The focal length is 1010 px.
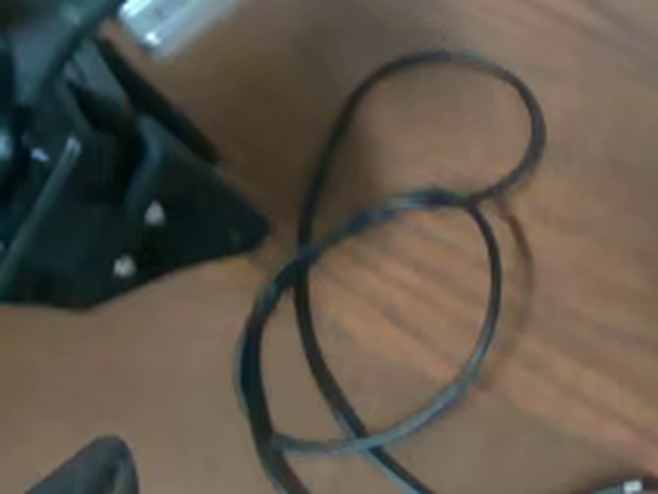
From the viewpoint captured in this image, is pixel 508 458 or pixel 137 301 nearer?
pixel 508 458

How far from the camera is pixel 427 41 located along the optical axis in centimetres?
52.6

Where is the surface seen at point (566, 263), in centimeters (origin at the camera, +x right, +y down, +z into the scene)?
(11.1, 0.8, 46.1)

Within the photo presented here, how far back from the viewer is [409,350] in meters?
0.45

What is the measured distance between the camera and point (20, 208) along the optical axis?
306 mm

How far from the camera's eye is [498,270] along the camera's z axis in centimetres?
46.2

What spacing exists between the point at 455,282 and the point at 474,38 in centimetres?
14.2

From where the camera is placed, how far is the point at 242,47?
53.3cm

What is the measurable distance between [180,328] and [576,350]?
177 mm

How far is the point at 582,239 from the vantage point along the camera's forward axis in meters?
0.47

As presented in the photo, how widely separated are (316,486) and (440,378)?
0.229 feet

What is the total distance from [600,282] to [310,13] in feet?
0.70

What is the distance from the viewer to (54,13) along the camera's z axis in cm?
29.8

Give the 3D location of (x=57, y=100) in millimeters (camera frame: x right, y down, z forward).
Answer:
(-79, -43, 298)

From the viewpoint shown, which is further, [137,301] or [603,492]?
[137,301]

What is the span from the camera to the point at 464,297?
458 mm

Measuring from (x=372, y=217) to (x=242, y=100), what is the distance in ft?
0.32

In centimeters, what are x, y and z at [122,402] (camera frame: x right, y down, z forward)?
(-8.8, 6.7, 45.1)

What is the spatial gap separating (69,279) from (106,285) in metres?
0.01

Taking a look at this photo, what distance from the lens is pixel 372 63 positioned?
522mm
